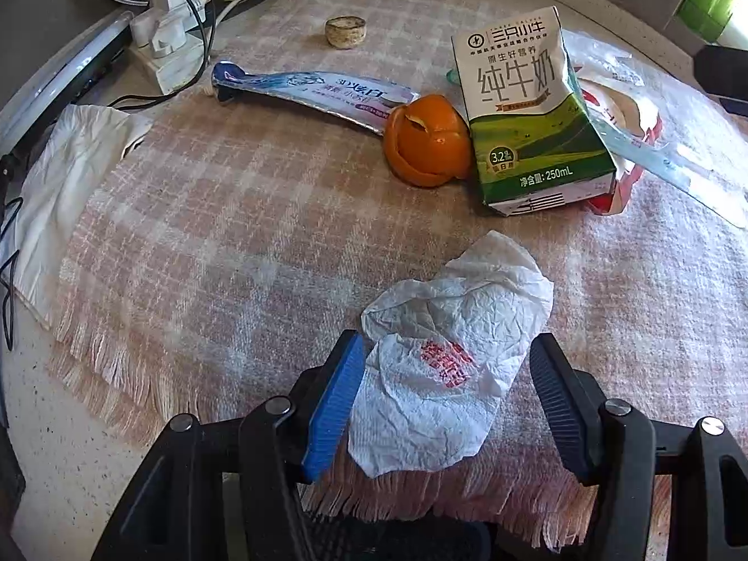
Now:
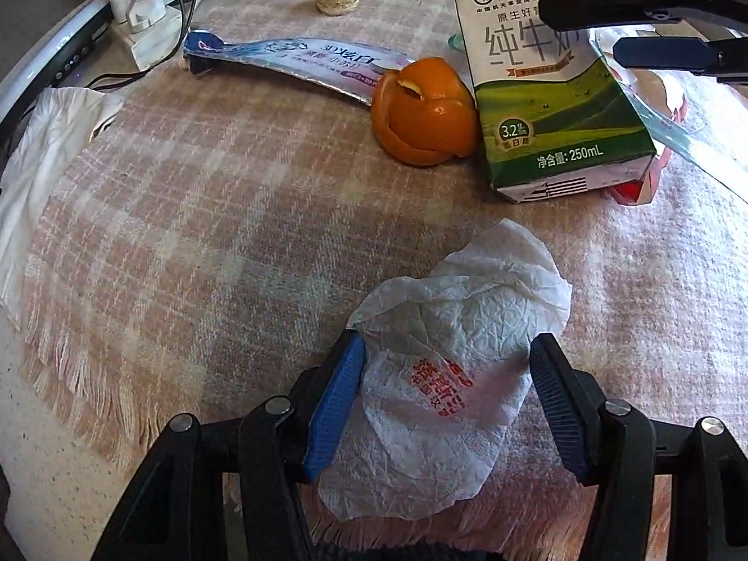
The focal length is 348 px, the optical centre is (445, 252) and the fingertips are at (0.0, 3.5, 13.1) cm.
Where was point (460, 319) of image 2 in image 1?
[459, 310]
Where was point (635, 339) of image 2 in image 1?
[610, 328]
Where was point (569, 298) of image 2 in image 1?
[551, 293]
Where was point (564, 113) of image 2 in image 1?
[542, 141]
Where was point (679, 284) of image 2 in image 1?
[651, 281]
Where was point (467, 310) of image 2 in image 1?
[465, 303]
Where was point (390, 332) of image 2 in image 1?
[400, 323]
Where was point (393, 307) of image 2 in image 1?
[403, 303]
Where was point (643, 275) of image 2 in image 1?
[618, 275]
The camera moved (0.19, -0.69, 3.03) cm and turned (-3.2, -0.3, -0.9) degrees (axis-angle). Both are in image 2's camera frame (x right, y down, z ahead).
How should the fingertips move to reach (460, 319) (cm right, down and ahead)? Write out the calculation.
Match in image 1: (459, 310)
Lens distortion: small
Without the rotation = (459, 310) rotated by (3.2, 0.3, 0.9) degrees = (460, 290)
Disparity in y = 290 − 319 = -29 px
Pixels from centre = 290 − 252 = 38 px
Depth = (focal length × move down − pixels from centre × move ahead) / disparity = (348 × (-0.69) − 38 × 3.03) / (-29) = (-240.12 − 115.14) / (-29) = -355.26 / (-29) = 12.3 cm
Right of the camera = (x − centre x) × depth / focal length = (460 − 445) × 12.3 / 348 = 0.5 cm
Down from the camera = (y − centre y) × depth / focal length = (319 − 252) × 12.3 / 348 = 2.4 cm
Offset = (right, down, depth) − fingertips = (0.5, 2.4, 12.3) − (0.0, 3.5, 13.1) = (0.5, -1.1, -0.8) cm
Between the fingers? maybe
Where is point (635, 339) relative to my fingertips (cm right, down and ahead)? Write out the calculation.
Match in image 1: (610, 328)
Lens distortion: too large to triangulate
Estimated depth ≈ 13.2 cm
Right of the camera ≈ 8.3 cm
Down from the camera ≈ 3.8 cm
Offset = (right, down, depth) − fingertips = (8.3, 3.8, 13.2) − (0.0, 3.5, 13.1) = (8.3, 0.3, 0.1) cm
Between the fingers? no
